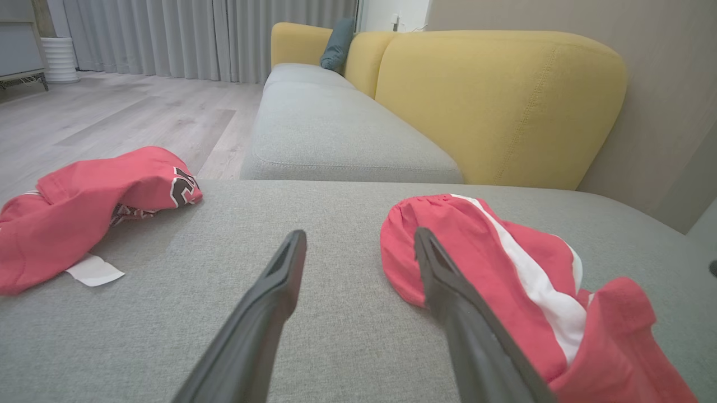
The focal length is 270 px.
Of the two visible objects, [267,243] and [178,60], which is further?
[178,60]

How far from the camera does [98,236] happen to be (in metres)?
0.238

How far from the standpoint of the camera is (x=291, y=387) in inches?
6.97

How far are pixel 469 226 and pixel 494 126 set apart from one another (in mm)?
554

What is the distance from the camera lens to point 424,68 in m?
1.030

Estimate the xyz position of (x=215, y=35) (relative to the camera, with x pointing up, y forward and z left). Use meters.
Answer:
(2.023, 3.026, 1.619)

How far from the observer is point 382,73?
58.33 inches

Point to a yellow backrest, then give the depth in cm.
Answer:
(493, 101), 68.4 cm

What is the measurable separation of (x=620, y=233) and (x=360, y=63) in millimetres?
1815

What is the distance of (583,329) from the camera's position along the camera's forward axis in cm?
16.7

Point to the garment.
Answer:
(482, 235)

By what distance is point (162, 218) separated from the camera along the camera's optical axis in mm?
305

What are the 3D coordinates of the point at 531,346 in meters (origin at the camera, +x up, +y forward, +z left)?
(-0.087, 0.174, -0.112)

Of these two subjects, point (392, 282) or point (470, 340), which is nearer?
point (470, 340)

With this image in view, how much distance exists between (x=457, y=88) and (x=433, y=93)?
144 mm

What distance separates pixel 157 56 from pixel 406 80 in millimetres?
3315

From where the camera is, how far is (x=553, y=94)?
1.927 feet

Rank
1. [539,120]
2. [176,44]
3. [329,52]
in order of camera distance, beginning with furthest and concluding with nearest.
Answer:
[176,44]
[329,52]
[539,120]

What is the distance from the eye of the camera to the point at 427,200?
0.258m
